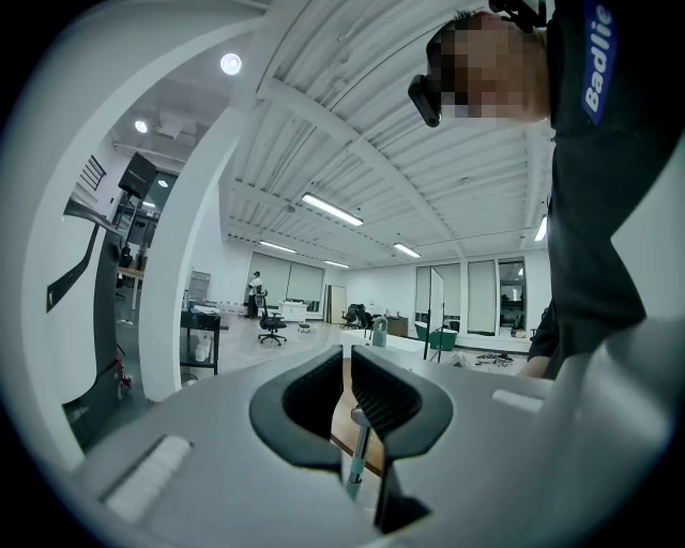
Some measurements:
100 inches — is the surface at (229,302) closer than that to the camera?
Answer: No.
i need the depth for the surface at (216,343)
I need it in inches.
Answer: 49.0 inches.
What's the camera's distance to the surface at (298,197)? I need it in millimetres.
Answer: 2540 millimetres.
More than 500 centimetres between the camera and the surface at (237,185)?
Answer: No.
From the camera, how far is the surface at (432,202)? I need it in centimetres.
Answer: 245.5 centimetres.
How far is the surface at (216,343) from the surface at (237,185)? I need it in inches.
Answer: 98.7 inches.
